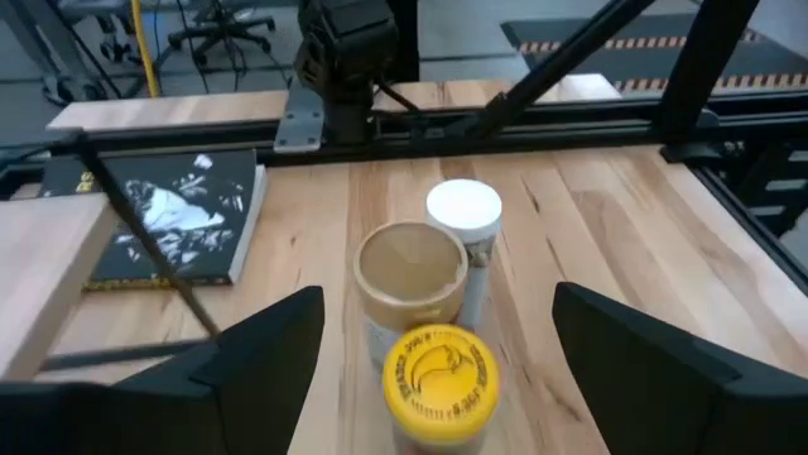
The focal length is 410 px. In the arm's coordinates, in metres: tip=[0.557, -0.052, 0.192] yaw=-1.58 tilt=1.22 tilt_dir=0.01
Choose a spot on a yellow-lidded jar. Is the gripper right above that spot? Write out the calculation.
Yellow-lidded jar: pixel (442, 373)
Where the gripper would land: (441, 423)
Offset right in the image ≈ 0.001 m
Offset up in the image ≈ 0.019 m
Image right, in the arm's axes = (cos(yaw), sin(yaw)) = (cos(-1.58), sin(-1.58)) = (-0.009, -1.000)
Image up, in the arm's axes = (-sin(yaw), cos(yaw)) = (1.000, -0.009)
Move = offset right × image right + offset up × image up = 0.001 × (-0.009, -1.000) + 0.019 × (1.000, -0.009) = (0.019, -0.001) m
Target = tip + move = (0.557, -0.052) + (0.019, -0.001) = (0.576, -0.053) m
Length of the move = √(0.019² + (-0.001)²) = 0.019 m
Lined up (within 0.02 m)? 0.019 < 0.02, so yes
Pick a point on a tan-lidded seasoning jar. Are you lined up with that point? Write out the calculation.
Tan-lidded seasoning jar: pixel (410, 260)
Where the gripper would land: (441, 423)
Offset right in the image ≈ -0.012 m
Offset up in the image ≈ 0.081 m
Image right, in the arm's axes = (cos(yaw), sin(yaw)) = (cos(-1.58), sin(-1.58)) = (-0.009, -1.000)
Image up, in the arm's axes = (-sin(yaw), cos(yaw)) = (1.000, -0.009)
Move = offset right × image right + offset up × image up = -0.012 × (-0.009, -1.000) + 0.081 × (1.000, -0.009) = (0.081, 0.011) m
Target = tip + move = (0.557, -0.052) + (0.081, 0.011) = (0.638, -0.041) m
Length of the move = √(0.081² + 0.011²) = 0.082 m
Lined up (within 0.02 m)? 0.082 ≥ 0.02, so no
